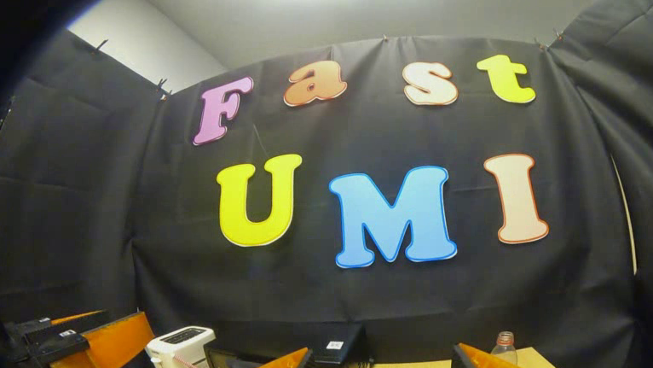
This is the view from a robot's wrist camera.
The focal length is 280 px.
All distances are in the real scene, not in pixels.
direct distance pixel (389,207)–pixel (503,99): 568 mm.
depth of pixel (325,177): 783 mm.
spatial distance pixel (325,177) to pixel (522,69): 861 mm.
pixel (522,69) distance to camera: 745 mm.
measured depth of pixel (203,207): 878 mm.
